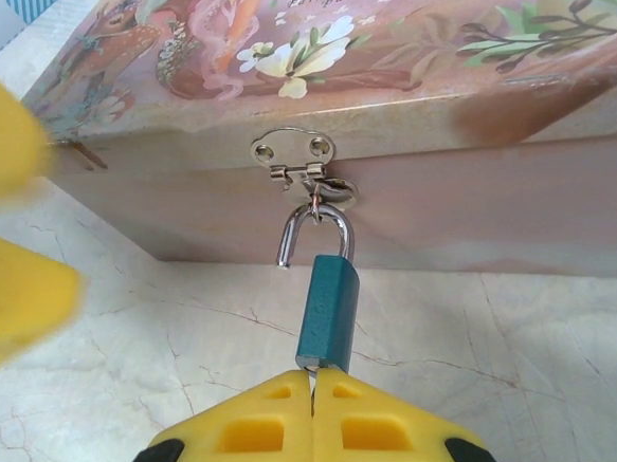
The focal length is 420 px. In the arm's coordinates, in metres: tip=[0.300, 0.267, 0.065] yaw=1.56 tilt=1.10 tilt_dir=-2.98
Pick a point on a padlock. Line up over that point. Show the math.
Padlock: pixel (327, 303)
Spot straight below the gripper: (369, 435)
Error right in the image ≈ 0.008 m (as if seen from straight overhead; perspective puts the point's pixel left of the landing spot)
Error up in the image ≈ 0.017 m
Image right, in the arm's axes = (cos(yaw), sin(yaw)) = (cos(1.56), sin(1.56)) = (0.011, 1.000)
Image up, in the arm's axes = (-sin(yaw), cos(yaw)) = (-1.000, 0.011)
Move = error right × image right + error up × image up = 0.008 × (0.011, 1.000) + 0.017 × (-1.000, 0.011) = (-0.017, 0.008) m
New position = tip + move = (0.300, 0.267) + (-0.017, 0.008) = (0.283, 0.275) m
Distance to move = √((-0.017)² + 0.008²) = 0.019 m
Lined up before the move (within 0.02 m)? 0.019 < 0.02, so yes
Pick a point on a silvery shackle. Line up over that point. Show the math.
Silvery shackle: pixel (347, 240)
Spot straight below the gripper: (369, 435)
Error right in the image ≈ 0.011 m (as if seen from straight overhead; perspective puts the point's pixel left of the landing spot)
Error up in the image ≈ 0.041 m
Image right, in the arm's axes = (cos(yaw), sin(yaw)) = (cos(1.56), sin(1.56)) = (0.011, 1.000)
Image up, in the arm's axes = (-sin(yaw), cos(yaw)) = (-1.000, 0.011)
Move = error right × image right + error up × image up = 0.011 × (0.011, 1.000) + 0.041 × (-1.000, 0.011) = (-0.041, 0.011) m
New position = tip + move = (0.300, 0.267) + (-0.041, 0.011) = (0.259, 0.278) m
Distance to move = √((-0.041)² + 0.011²) = 0.042 m
Lined up before the move (within 0.02 m)? 0.042 ≥ 0.02, so no
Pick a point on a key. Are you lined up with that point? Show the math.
Key: pixel (313, 375)
Spot straight below the gripper: (369, 435)
Error right in the image ≈ 0.003 m
Error up in the image ≈ 0.002 m
Image right, in the arm's axes = (cos(yaw), sin(yaw)) = (cos(1.56), sin(1.56)) = (0.011, 1.000)
Image up, in the arm's axes = (-sin(yaw), cos(yaw)) = (-1.000, 0.011)
Move = error right × image right + error up × image up = 0.003 × (0.011, 1.000) + 0.002 × (-1.000, 0.011) = (-0.002, 0.003) m
New position = tip + move = (0.300, 0.267) + (-0.002, 0.003) = (0.298, 0.270) m
Distance to move = √((-0.002)² + 0.003²) = 0.004 m
Lined up (within 0.02 m)? 0.004 < 0.02, so yes
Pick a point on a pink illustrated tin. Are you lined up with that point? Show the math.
Pink illustrated tin: pixel (396, 45)
Spot straight below the gripper: (369, 435)
Error right in the image ≈ 0.033 m
Error up in the image ≈ 0.069 m
Image right, in the arm's axes = (cos(yaw), sin(yaw)) = (cos(1.56), sin(1.56)) = (0.011, 1.000)
Image up, in the arm's axes = (-sin(yaw), cos(yaw)) = (-1.000, 0.011)
Move = error right × image right + error up × image up = 0.033 × (0.011, 1.000) + 0.069 × (-1.000, 0.011) = (-0.069, 0.034) m
New position = tip + move = (0.300, 0.267) + (-0.069, 0.034) = (0.231, 0.301) m
Distance to move = √((-0.069)² + 0.034²) = 0.077 m
Lined up (within 0.02 m)? 0.077 ≥ 0.02, so no
